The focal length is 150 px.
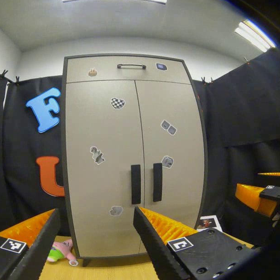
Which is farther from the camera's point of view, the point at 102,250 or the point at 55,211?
the point at 102,250

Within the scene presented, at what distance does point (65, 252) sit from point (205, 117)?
4.591 ft

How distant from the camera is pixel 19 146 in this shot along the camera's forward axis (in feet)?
2.306

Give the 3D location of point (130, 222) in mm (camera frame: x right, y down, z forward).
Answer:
(-15, 330, 445)

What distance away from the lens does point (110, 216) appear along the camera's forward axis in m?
0.425

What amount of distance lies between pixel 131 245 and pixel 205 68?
6.960 ft

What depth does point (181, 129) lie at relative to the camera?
1.716ft

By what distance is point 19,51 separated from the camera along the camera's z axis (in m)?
1.020

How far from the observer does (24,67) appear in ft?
3.534

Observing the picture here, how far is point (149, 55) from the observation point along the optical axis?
1.812ft

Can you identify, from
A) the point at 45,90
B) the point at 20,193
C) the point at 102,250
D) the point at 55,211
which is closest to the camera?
the point at 55,211

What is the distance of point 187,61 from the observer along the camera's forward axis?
1527mm

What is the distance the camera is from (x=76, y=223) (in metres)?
0.389

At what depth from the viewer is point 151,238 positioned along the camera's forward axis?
0.298ft

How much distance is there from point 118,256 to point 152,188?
0.381m

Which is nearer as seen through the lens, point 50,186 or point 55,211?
point 55,211

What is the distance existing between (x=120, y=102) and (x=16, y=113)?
798mm

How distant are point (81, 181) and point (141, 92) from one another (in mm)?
402

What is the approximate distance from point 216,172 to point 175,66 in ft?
2.963

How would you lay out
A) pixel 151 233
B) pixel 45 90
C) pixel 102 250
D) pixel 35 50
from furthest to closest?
pixel 35 50 > pixel 45 90 > pixel 102 250 > pixel 151 233

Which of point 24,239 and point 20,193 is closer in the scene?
point 24,239

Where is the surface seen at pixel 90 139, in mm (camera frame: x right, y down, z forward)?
(-151, -1, 428)

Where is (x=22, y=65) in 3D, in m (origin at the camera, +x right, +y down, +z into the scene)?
(-1.262, -1.053, 1.074)
